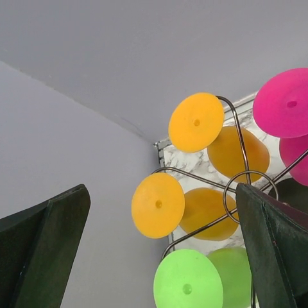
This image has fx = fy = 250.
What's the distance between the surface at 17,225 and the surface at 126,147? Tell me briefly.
About 62.3 cm, straight-line.
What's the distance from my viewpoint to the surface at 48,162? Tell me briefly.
Estimated at 49.7 cm.
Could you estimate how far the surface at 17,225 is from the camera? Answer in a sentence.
The surface at 17,225 sits about 8.7 cm away.
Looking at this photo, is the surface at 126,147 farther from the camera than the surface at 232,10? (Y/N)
Y
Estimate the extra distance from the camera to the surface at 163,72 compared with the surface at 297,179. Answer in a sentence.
The surface at 163,72 is 24.0 cm farther back.
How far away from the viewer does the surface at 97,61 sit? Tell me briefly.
53.1 cm or so.
